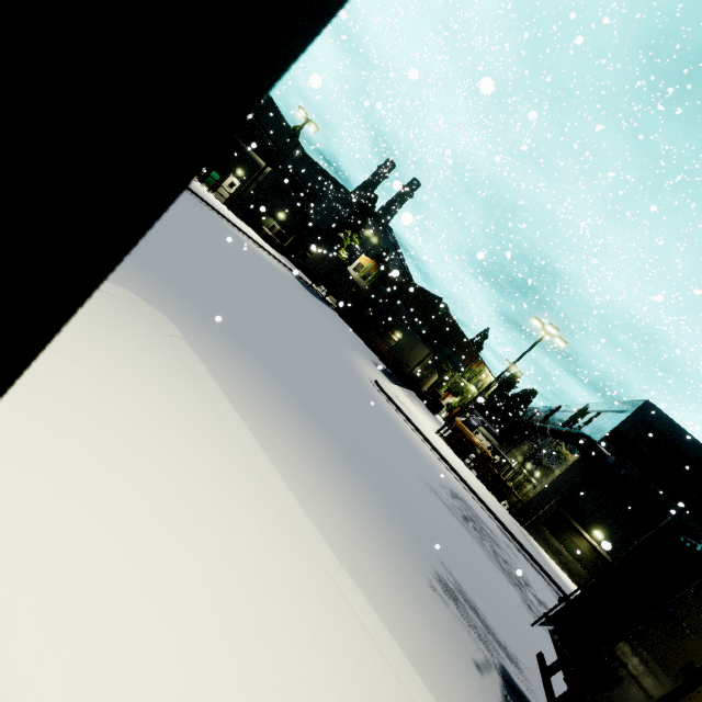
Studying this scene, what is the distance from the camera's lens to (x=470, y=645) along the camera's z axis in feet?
20.5

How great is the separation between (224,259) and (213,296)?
5.66m

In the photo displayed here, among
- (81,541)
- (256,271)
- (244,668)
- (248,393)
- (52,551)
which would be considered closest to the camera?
(52,551)

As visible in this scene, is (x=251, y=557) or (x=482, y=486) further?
(x=482, y=486)

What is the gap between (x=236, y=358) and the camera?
7.86m

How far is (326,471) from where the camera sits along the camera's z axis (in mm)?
7074

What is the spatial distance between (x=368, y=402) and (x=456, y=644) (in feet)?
33.0

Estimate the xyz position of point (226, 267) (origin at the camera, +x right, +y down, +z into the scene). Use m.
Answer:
(-4.99, -3.36, 14.06)

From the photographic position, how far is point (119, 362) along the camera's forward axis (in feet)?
13.9

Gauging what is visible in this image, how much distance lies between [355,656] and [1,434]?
12.5 feet

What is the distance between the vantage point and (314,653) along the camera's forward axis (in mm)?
3287

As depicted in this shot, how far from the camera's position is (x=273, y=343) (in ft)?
36.1

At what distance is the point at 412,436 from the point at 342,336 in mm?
11434

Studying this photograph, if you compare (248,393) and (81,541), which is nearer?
(81,541)

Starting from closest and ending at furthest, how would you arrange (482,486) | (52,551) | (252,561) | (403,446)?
(52,551) → (252,561) → (403,446) → (482,486)

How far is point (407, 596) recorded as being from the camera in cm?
588

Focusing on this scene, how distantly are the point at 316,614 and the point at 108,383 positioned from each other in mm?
3323

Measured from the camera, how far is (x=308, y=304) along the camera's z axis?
2573cm

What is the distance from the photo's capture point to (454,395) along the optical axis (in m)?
41.8

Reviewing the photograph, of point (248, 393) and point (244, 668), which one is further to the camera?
point (248, 393)

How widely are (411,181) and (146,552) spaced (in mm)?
79306

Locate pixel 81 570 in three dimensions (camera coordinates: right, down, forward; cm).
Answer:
(-181, 148, 237)

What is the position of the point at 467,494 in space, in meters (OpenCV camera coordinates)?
(5.80, 7.11, 17.44)
